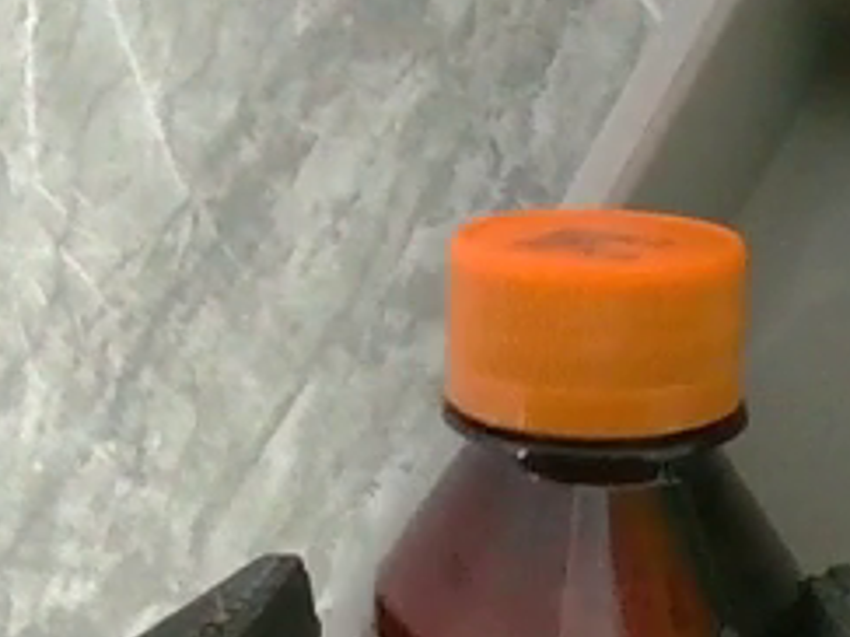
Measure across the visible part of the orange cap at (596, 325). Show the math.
Actual size ≈ 2.7 cm
Edges: (449, 325), (743, 325)
Size in the image = 743 - 449 = 294 px
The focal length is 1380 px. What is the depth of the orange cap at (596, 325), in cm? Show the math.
Distance = focal length · actual size / size in the image = 1380 · 2.7 / 294 = 12.7 cm
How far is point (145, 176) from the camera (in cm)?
21.6
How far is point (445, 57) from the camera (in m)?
0.196
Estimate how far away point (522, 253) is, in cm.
12.3
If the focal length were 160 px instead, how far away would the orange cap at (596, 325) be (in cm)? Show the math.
Distance = focal length · actual size / size in the image = 160 · 2.7 / 294 = 1.5 cm
